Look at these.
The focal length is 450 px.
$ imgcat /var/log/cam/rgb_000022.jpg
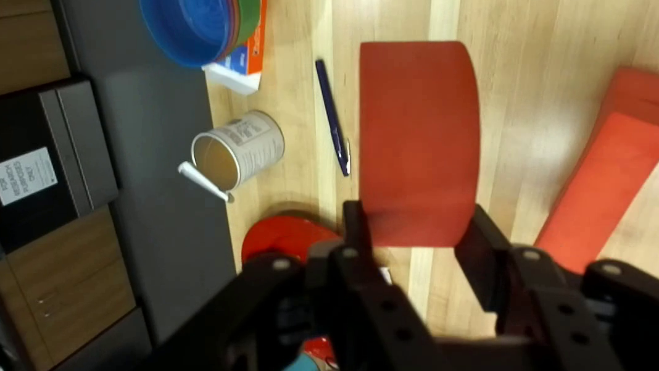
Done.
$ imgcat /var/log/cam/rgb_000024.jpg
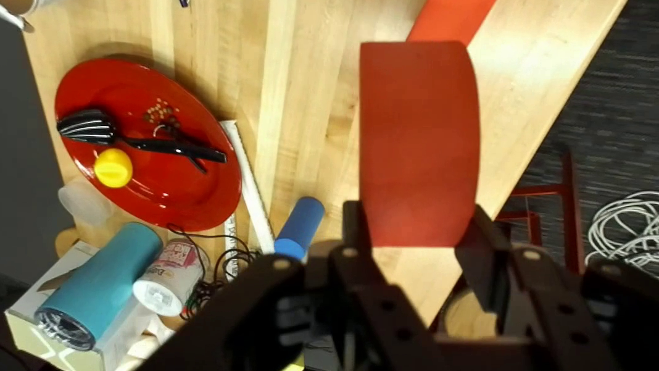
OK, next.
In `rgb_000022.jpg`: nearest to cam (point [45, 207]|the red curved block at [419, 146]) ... the red curved block at [419, 146]
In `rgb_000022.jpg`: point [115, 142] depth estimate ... 105.7 in
